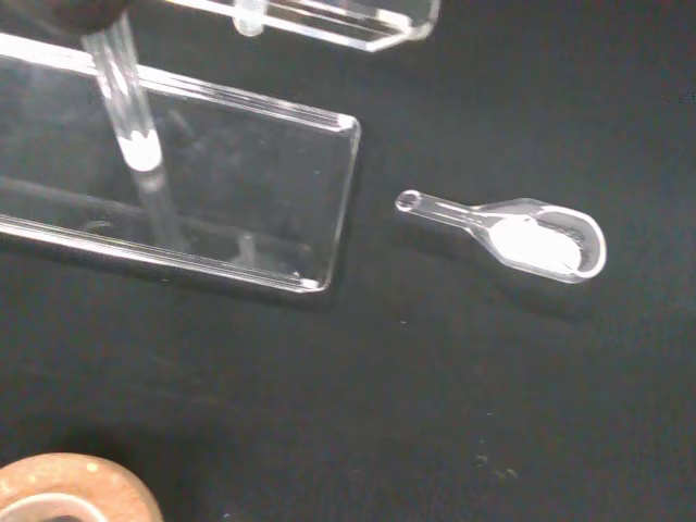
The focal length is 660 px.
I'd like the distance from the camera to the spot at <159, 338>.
Roughly 30.1 centimetres
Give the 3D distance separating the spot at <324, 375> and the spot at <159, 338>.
Roughly 7.7 centimetres
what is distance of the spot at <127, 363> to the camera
Roughly 29.6 centimetres
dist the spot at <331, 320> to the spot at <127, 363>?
Roughly 9.3 centimetres
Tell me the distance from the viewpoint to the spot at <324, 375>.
Roughly 30.7 centimetres
